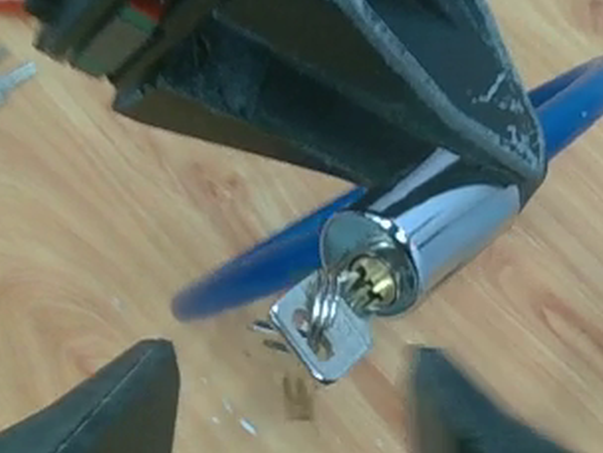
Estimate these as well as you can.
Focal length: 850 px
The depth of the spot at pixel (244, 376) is 35.7 cm.
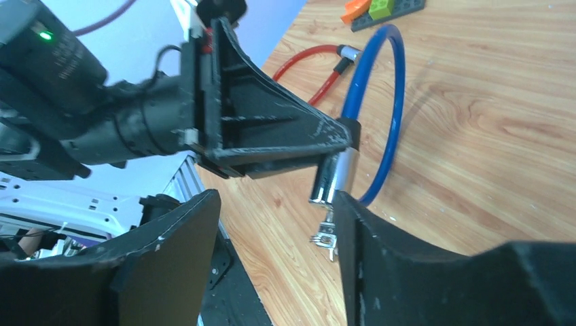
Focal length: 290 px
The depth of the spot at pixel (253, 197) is 53.4 cm.
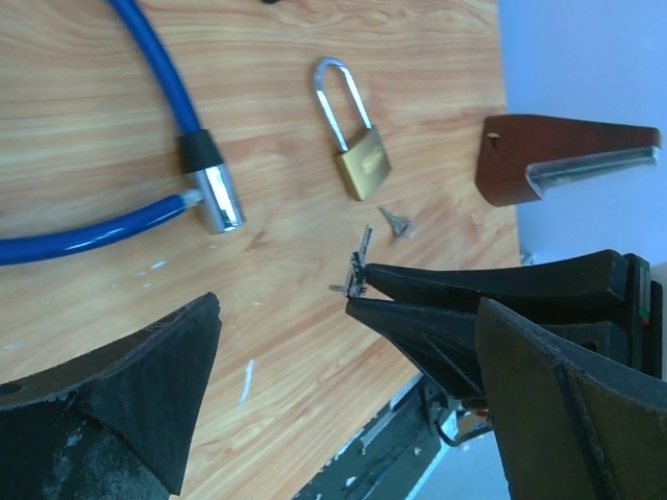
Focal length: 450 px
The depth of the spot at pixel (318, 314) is 36.9 cm.
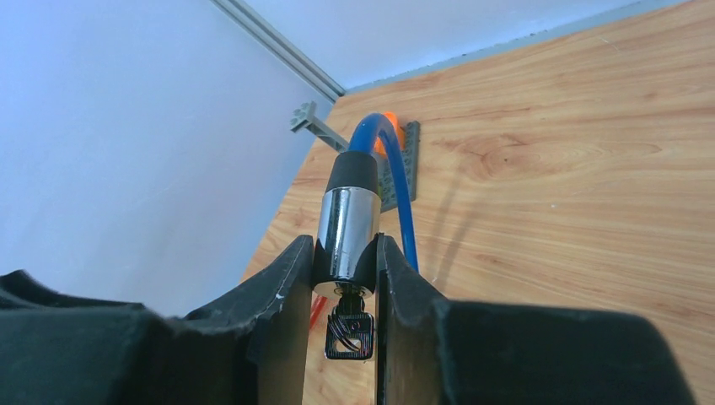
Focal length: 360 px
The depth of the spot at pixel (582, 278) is 25.7 cm.
